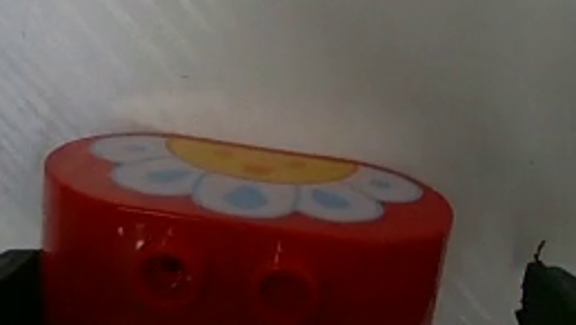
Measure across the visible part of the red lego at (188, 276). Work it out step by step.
Real size ≈ 5.8 cm
Edges: (46, 256), (433, 312)
Apparent size = √((433 − 46)² + (312 − 256)²) = 391 px
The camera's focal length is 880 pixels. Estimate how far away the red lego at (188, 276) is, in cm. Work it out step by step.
Distance from the camera = focal length × real size / apparent size = 880 × 5.8 / 391 = 13.1 cm
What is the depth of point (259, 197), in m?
0.131
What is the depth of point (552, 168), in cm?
15.4
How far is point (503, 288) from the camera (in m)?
0.161
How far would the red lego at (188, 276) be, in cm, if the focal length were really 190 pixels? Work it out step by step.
Distance from the camera = focal length × real size / apparent size = 190 × 5.8 / 391 = 2.8 cm
